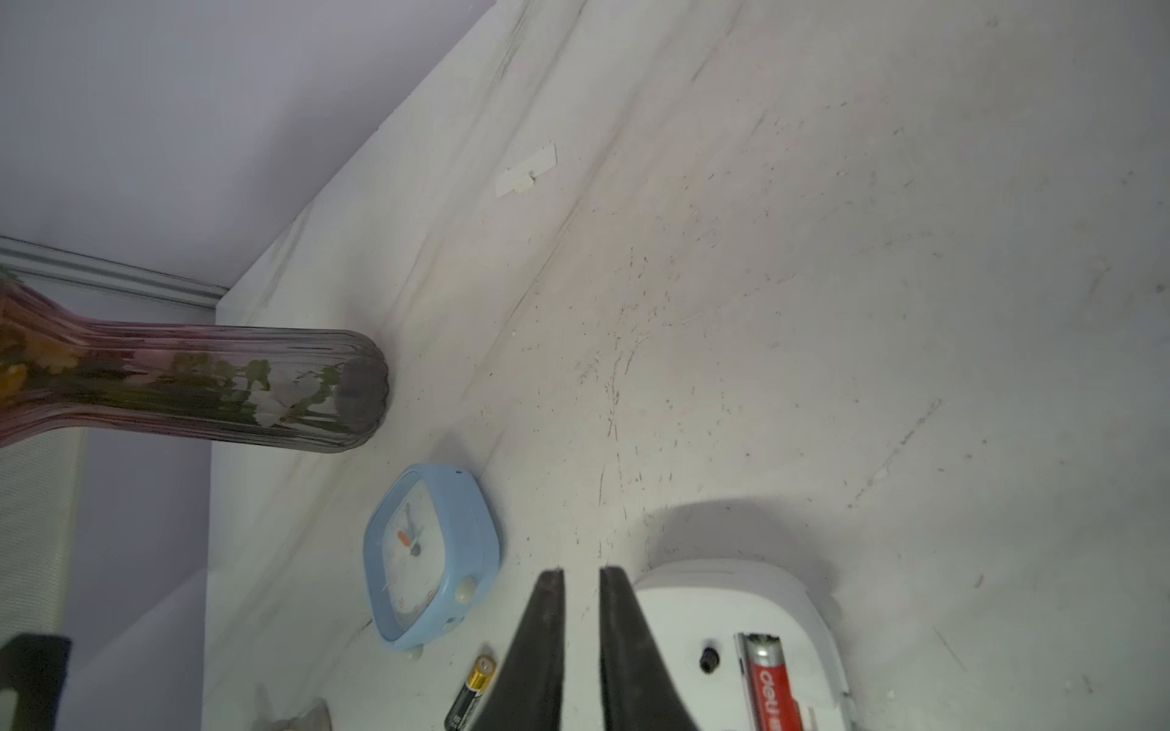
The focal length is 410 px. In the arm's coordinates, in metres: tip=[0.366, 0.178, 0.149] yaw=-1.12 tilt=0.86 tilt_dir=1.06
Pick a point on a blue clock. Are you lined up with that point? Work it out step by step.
Blue clock: pixel (432, 541)
Going straight down, the gripper lands at: (726, 518)
Offset right in the image ≈ -0.176 m
Offset up in the image ≈ -0.025 m
Image right, in the arm's axes = (cos(yaw), sin(yaw)) = (cos(-1.12), sin(-1.12)) = (0.436, -0.900)
Image up, in the arm's axes = (-sin(yaw), cos(yaw)) = (0.900, 0.436)
Move = offset right · image right + offset up · image up = -0.176 · (0.436, -0.900) + (-0.025) · (0.900, 0.436) = (-0.099, 0.147) m
Goal = tip + move = (0.366, 0.178) + (-0.099, 0.147) = (0.267, 0.325) m
Length of the move = √((-0.099)² + 0.147²) = 0.177 m
Lined up (within 0.02 m)? 0.177 ≥ 0.02, so no
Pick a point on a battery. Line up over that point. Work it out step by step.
Battery: pixel (473, 689)
Going straight down, the gripper lands at: (726, 518)
Offset right in the image ≈ -0.157 m
Offset up in the image ≈ -0.107 m
Image right, in the arm's axes = (cos(yaw), sin(yaw)) = (cos(-1.12), sin(-1.12)) = (0.436, -0.900)
Image up, in the arm's axes = (-sin(yaw), cos(yaw)) = (0.900, 0.436)
Move = offset right · image right + offset up · image up = -0.157 · (0.436, -0.900) + (-0.107) · (0.900, 0.436) = (-0.165, 0.095) m
Goal = tip + move = (0.366, 0.178) + (-0.165, 0.095) = (0.201, 0.273) m
Length of the move = √((-0.165)² + 0.095²) = 0.190 m
Lined up before the move (within 0.02 m)? 0.190 ≥ 0.02, so no
